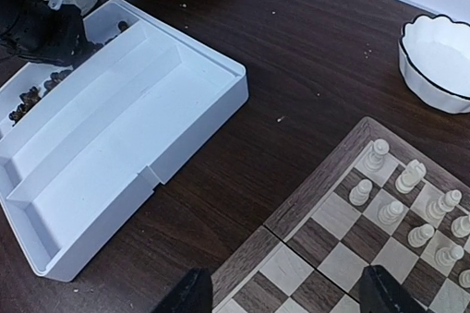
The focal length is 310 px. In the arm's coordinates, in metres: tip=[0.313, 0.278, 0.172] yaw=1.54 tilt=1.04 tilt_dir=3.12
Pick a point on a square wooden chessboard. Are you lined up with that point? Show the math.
Square wooden chessboard: at (288, 285)
Spot straight below the gripper: (289, 301)
Offset right in the image ≈ 0.000 m
Offset up in the image ≈ 0.012 m
Image right, in the arm's axes = (cos(yaw), sin(yaw)) = (cos(1.54), sin(1.54)) = (0.031, 1.000)
Image up, in the arm's axes = (-sin(yaw), cos(yaw)) = (-1.000, 0.031)
Move = offset right · image right + offset up · image up = 0.000 · (0.031, 1.000) + 0.012 · (-1.000, 0.031) = (-0.012, 0.000) m
Target = tip + move = (0.313, 0.278) + (-0.012, 0.000) = (0.301, 0.278) m
Distance to move = √((-0.012)² + 0.000²) = 0.012 m
Lined up (within 0.02 m)? 0.012 < 0.02, so yes
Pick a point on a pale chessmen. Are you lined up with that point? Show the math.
Pale chessmen: at (415, 170)
Spot straight below the gripper: (289, 301)
Offset right in the image ≈ 0.098 m
Offset up in the image ≈ 0.087 m
Image right, in the arm's axes = (cos(yaw), sin(yaw)) = (cos(1.54), sin(1.54)) = (0.031, 1.000)
Image up, in the arm's axes = (-sin(yaw), cos(yaw)) = (-1.000, 0.031)
Move = offset right · image right + offset up · image up = 0.098 · (0.031, 1.000) + 0.087 · (-1.000, 0.031) = (-0.084, 0.101) m
Target = tip + move = (0.313, 0.278) + (-0.084, 0.101) = (0.229, 0.379) m
Distance to move = √((-0.084)² + 0.101²) = 0.131 m
Lined up (within 0.02 m)? 0.131 ≥ 0.02, so no
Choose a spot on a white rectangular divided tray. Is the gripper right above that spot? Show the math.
White rectangular divided tray: at (75, 169)
Spot straight below the gripper: (289, 301)
Offset right in the image ≈ -0.226 m
Offset up in the image ≈ 0.112 m
Image right, in the arm's axes = (cos(yaw), sin(yaw)) = (cos(1.54), sin(1.54)) = (0.031, 1.000)
Image up, in the arm's axes = (-sin(yaw), cos(yaw)) = (-1.000, 0.031)
Move = offset right · image right + offset up · image up = -0.226 · (0.031, 1.000) + 0.112 · (-1.000, 0.031) = (-0.119, -0.223) m
Target = tip + move = (0.313, 0.278) + (-0.119, -0.223) = (0.194, 0.055) m
Distance to move = √((-0.119)² + (-0.223)²) = 0.253 m
Lined up (within 0.02 m)? 0.253 ≥ 0.02, so no
